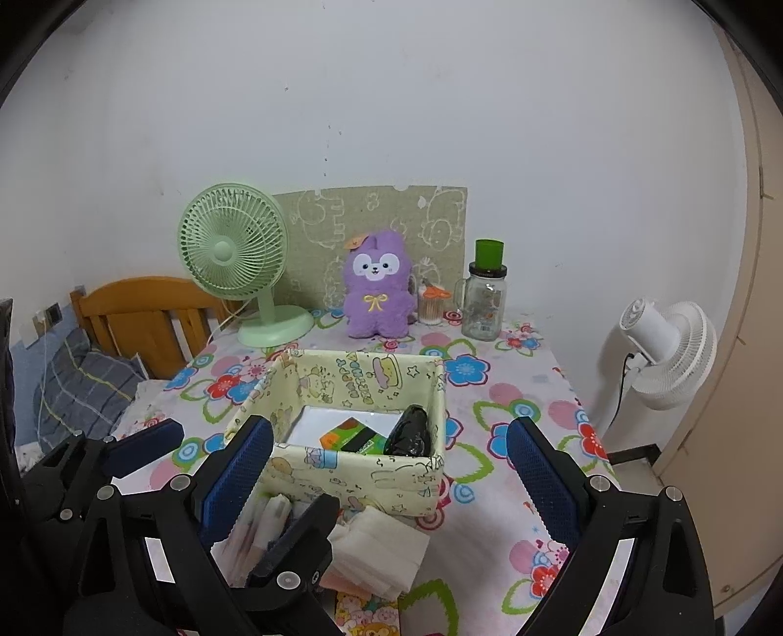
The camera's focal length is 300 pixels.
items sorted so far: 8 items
Query: How wide should I open the fingers to get around the purple plush located at column 375, row 289 in cm? Round it. Digits only.
Result: 13
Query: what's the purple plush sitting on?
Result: the table
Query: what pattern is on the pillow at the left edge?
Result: It has a plaid pattern of light lines on dark grey.
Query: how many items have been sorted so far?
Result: 8 items
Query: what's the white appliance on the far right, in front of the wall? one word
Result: fan
